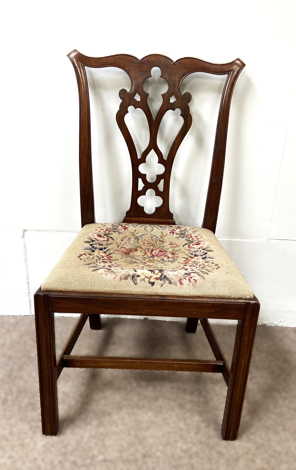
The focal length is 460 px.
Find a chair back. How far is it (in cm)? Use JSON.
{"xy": [154, 125], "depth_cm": 135.9}
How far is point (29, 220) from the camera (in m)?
1.589
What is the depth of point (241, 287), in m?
1.100
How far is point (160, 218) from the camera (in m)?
1.428
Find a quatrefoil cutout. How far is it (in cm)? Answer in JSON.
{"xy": [155, 90], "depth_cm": 139.8}
